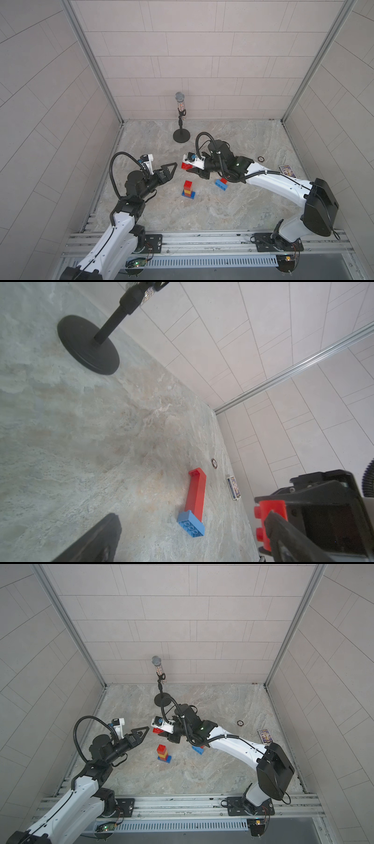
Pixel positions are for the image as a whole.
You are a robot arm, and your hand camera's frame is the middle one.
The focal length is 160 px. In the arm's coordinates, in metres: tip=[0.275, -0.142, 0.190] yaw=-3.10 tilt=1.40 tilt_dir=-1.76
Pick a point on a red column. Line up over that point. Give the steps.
Red column: pixel (195, 493)
Where the gripper would land: (60, 555)
Offset right in the picture ≈ 0.213 m
Offset up in the picture ≈ 0.139 m
Picture right, in the arm's axes = (cos(yaw), sin(yaw)) = (cos(-3.10), sin(-3.10)) = (-0.999, -0.042)
Picture up, in the arm's axes = (-sin(yaw), cos(yaw)) = (0.042, -0.999)
Move = offset right × picture right + offset up × picture up = 0.213 × (-0.999, -0.042) + 0.139 × (0.042, -0.999) = (-0.207, -0.148) m
Goal = tip + move = (0.275, -0.142) + (-0.207, -0.148) = (0.068, -0.290) m
Distance to move = √((-0.207)² + (-0.148)²) = 0.254 m
Lined up before moving (within 0.02 m)? 0.254 ≥ 0.02, so no
